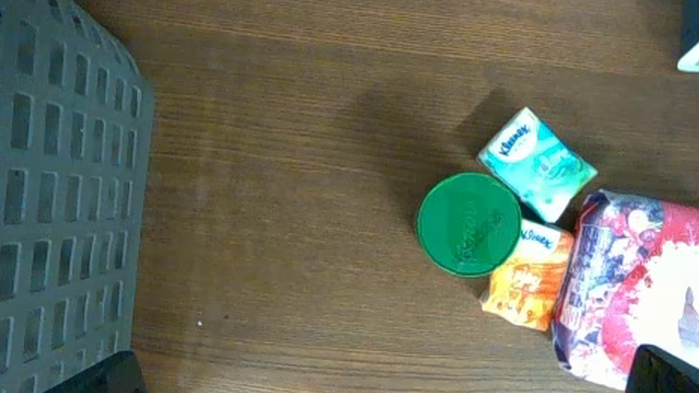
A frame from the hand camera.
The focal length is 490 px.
- Which vertical rule-of-thirds line is the green lid farther from: right or left?
- Left
- Which way should the camera pan to bring the green lid to the centre of the view, left or right?
- Right
- Which of the green lid or the teal packet at 528,157 survives longer if the picture is cropped upward from its bottom?
- The teal packet
